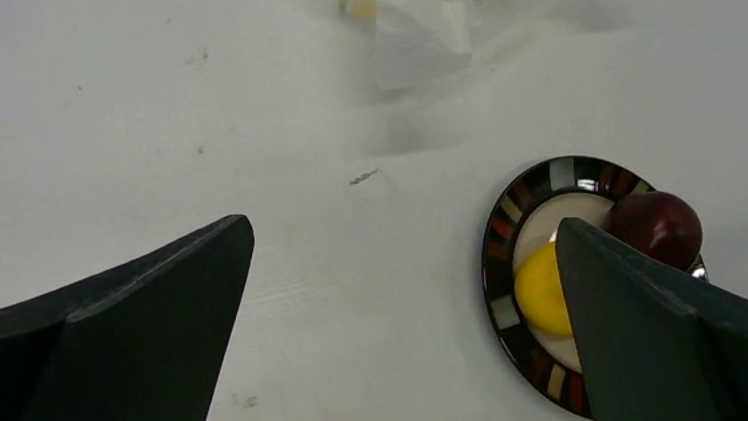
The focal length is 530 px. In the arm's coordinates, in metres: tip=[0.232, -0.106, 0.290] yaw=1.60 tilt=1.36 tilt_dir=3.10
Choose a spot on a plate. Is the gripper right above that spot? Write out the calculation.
Plate: at (565, 187)
Going straight down, the gripper lands at: (305, 347)
Offset right in the picture ≈ 0.213 m
Offset up in the picture ≈ 0.145 m
Picture right, in the arm's axes = (cos(yaw), sin(yaw)) = (cos(1.60), sin(1.60)) = (-0.029, 1.000)
Picture up, in the arm's axes = (-sin(yaw), cos(yaw)) = (-1.000, -0.029)
Move = offset right × picture right + offset up × picture up = 0.213 × (-0.029, 1.000) + 0.145 × (-1.000, -0.029) = (-0.151, 0.209) m
Goal = tip + move = (0.232, -0.106) + (-0.151, 0.209) = (0.081, 0.103) m
Distance to move = √((-0.151)² + 0.209²) = 0.258 m
Lined up (within 0.02 m)? 0.258 ≥ 0.02, so no
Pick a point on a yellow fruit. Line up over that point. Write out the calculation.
Yellow fruit: at (540, 298)
Going straight down, the gripper lands at: (305, 347)
Offset right in the picture ≈ 0.169 m
Offset up in the picture ≈ 0.037 m
Picture right, in the arm's axes = (cos(yaw), sin(yaw)) = (cos(1.60), sin(1.60)) = (-0.029, 1.000)
Picture up, in the arm's axes = (-sin(yaw), cos(yaw)) = (-1.000, -0.029)
Move = offset right × picture right + offset up × picture up = 0.169 × (-0.029, 1.000) + 0.037 × (-1.000, -0.029) = (-0.042, 0.168) m
Goal = tip + move = (0.232, -0.106) + (-0.042, 0.168) = (0.190, 0.062) m
Distance to move = √((-0.042)² + 0.168²) = 0.173 m
Lined up before the move (within 0.02 m)? 0.173 ≥ 0.02, so no
